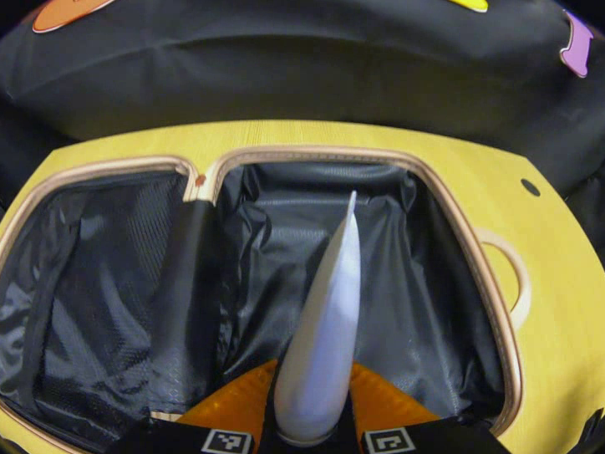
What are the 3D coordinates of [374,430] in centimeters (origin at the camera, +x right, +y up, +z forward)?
(2.4, -7.8, 6.3)

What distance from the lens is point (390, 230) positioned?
0.885 ft

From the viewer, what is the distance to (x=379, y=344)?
0.190 metres

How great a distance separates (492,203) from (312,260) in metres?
0.311

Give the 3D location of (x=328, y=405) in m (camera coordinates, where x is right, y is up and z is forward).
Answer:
(0.009, -0.076, 0.079)

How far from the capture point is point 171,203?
209 mm

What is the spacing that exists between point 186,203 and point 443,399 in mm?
277

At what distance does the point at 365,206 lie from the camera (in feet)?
0.951

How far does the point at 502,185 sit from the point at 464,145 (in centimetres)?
12.0

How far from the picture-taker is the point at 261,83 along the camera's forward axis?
308mm

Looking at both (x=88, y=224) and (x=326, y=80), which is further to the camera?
(x=326, y=80)

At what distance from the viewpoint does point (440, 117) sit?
375 millimetres

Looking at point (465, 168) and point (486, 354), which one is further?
point (465, 168)

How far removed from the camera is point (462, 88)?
12.36 inches

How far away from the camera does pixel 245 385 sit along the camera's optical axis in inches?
3.97

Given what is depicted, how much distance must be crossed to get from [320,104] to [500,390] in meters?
0.430

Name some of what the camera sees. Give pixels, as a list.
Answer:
- yellow table (572, 298)
- open suitcase (490, 256)
- white tube (325, 339)

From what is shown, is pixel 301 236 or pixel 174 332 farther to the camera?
pixel 301 236
